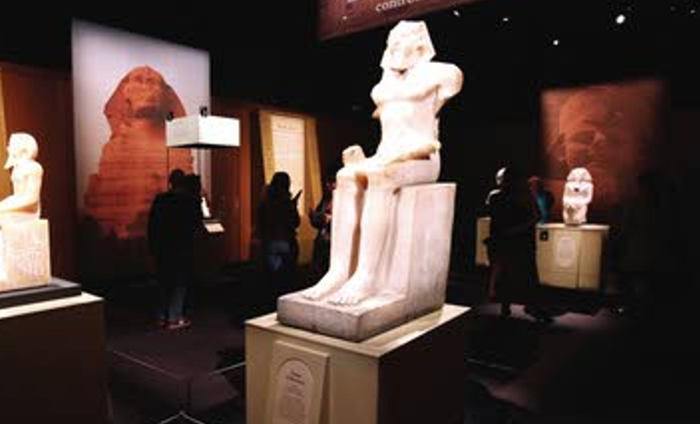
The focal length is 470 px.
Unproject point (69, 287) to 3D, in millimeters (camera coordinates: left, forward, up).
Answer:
(1567, 2471, -422)

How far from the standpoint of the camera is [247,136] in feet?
23.5

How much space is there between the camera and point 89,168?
5.04 metres

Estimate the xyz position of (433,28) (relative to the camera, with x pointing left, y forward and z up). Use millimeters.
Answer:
(-932, 5455, 2107)

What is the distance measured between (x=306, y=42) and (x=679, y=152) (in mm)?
4949

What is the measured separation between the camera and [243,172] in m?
7.16

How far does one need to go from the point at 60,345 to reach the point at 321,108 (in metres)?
6.79

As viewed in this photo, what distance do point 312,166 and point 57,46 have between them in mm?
4241

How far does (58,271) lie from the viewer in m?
5.24

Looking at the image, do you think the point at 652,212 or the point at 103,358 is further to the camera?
the point at 652,212

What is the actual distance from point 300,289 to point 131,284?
7.00ft

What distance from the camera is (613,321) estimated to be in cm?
526

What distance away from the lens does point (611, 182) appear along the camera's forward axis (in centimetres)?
667

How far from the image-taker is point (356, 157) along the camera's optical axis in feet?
9.08

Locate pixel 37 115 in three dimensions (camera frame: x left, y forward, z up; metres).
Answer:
(3.51, 4.85, 1.08)

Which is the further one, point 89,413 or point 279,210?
point 279,210

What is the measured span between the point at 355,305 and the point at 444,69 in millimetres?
1378

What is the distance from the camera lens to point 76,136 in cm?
489

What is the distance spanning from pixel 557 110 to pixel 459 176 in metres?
1.93

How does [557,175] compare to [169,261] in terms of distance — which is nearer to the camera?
[169,261]

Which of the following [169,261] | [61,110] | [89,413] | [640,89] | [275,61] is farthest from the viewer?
[275,61]

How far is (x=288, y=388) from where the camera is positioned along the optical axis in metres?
2.17

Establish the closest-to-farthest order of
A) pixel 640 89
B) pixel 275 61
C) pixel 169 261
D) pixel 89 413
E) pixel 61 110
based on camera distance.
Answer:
pixel 89 413
pixel 169 261
pixel 61 110
pixel 640 89
pixel 275 61
